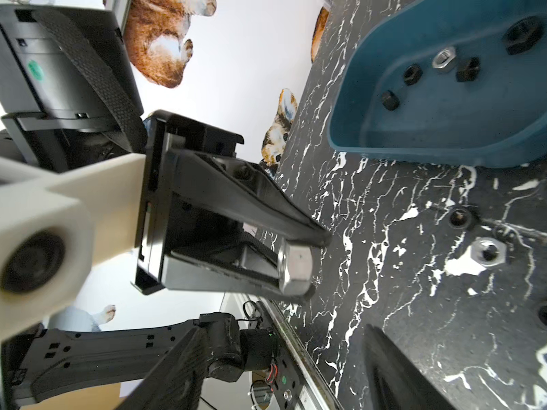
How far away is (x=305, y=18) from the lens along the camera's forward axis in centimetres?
63.7

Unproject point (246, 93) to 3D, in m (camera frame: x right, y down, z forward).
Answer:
(-0.070, -0.279, 0.622)

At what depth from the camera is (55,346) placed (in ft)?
1.008

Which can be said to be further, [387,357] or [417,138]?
[417,138]

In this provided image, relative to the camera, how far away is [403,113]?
308mm

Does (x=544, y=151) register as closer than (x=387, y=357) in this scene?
No

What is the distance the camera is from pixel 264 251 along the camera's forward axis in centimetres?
14.4

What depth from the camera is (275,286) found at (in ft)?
0.385

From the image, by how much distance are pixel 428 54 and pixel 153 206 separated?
14.64 inches

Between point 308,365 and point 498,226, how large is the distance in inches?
11.82

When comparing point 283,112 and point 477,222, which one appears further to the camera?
point 283,112

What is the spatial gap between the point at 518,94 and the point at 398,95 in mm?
141

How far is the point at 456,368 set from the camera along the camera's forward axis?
0.194 m

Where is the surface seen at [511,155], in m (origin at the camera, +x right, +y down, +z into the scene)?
(0.183, -0.035, 0.167)

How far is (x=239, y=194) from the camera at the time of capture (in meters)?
0.115

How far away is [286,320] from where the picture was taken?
425mm

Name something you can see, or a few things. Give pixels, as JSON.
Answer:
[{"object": "storage box", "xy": [446, 155]}]

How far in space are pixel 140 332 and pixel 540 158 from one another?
49.7 cm
